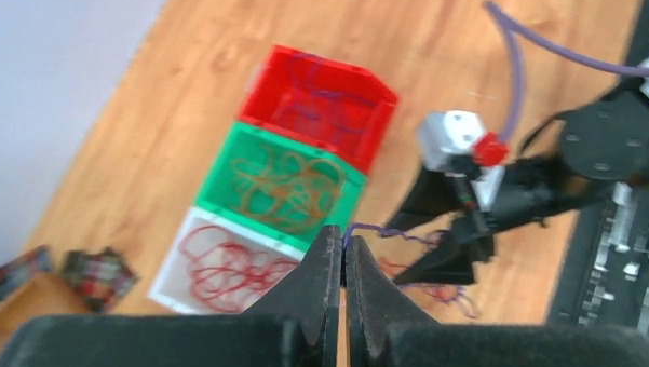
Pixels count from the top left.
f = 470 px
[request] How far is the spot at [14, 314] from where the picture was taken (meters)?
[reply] roughly 0.62 m
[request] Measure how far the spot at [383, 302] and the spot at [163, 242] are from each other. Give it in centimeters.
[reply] roughly 63 cm
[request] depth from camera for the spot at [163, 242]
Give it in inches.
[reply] roughly 26 in
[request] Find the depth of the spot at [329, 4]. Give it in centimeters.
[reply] roughly 73 cm
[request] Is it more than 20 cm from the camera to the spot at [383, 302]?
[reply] nope
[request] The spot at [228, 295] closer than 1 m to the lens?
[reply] yep
